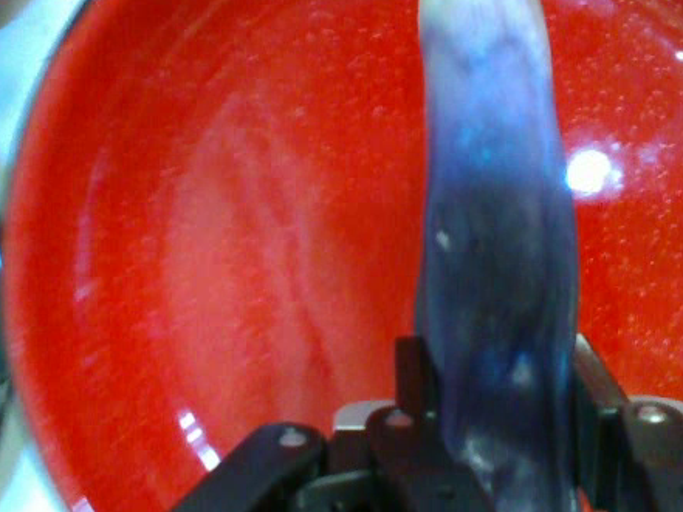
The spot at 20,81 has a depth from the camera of 11 in.
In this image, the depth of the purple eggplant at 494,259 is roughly 6 in.
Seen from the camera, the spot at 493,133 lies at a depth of 6 in.
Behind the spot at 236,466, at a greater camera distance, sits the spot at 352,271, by 6 in.
